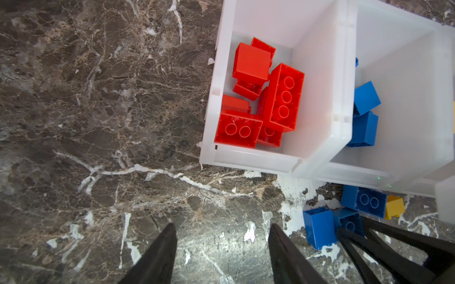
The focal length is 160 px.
If you average the pixel positions of the small yellow lego at x=395, y=204 and the small blue plastic brick at x=318, y=217, is the result to the left or right of the small blue plastic brick at x=318, y=217?
Answer: right
For the small blue plastic brick at x=318, y=217 to come early in a sideways sweep across the picture, which side should the sweep start on, right or left?
Answer: right
If the photo were rotated 180 degrees, which side would the small yellow lego at x=395, y=204 end up on, right or left?
Answer: left
